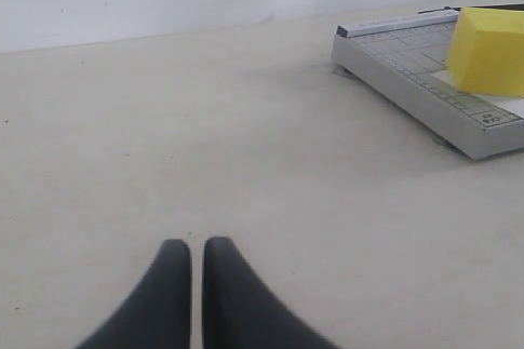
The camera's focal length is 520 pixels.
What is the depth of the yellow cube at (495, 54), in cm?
48.9
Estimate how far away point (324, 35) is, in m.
0.69
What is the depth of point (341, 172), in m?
0.44
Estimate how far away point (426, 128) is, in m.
0.50
